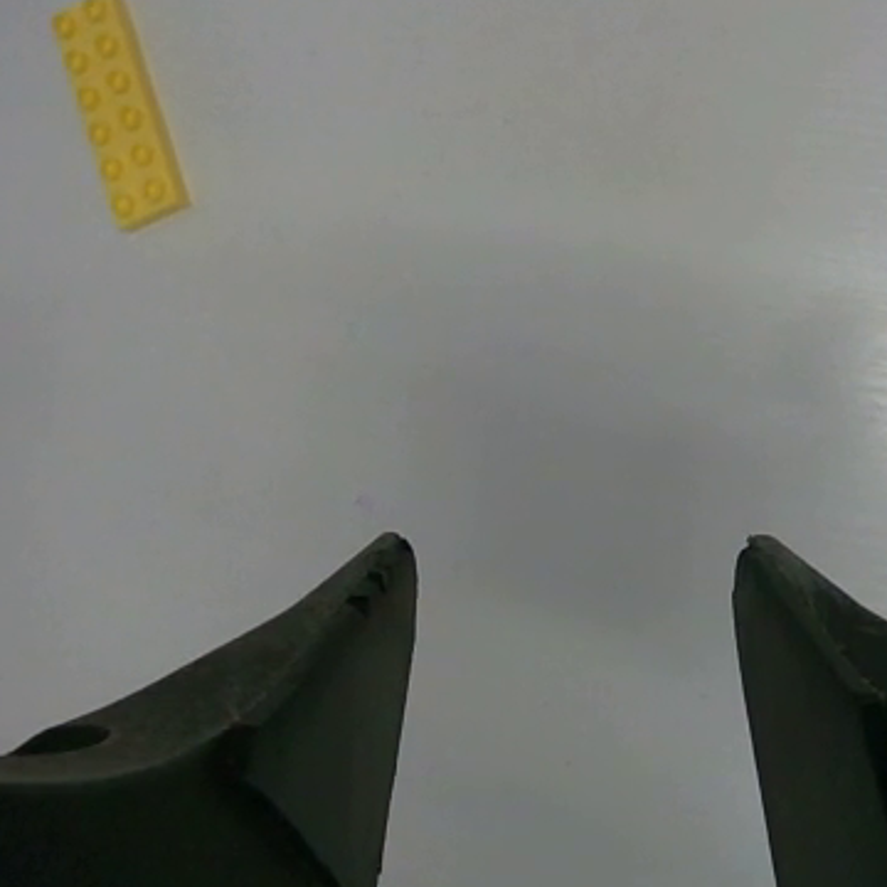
If the hand sits mid-frame, which side of it, left or right, has more room to spare because of the yellow lego near (x=94, y=33)?

right

From the middle of the image, which direction, left or right, should a sideways sweep go so that it meets the yellow lego near (x=94, y=33) on its way to the border?

left

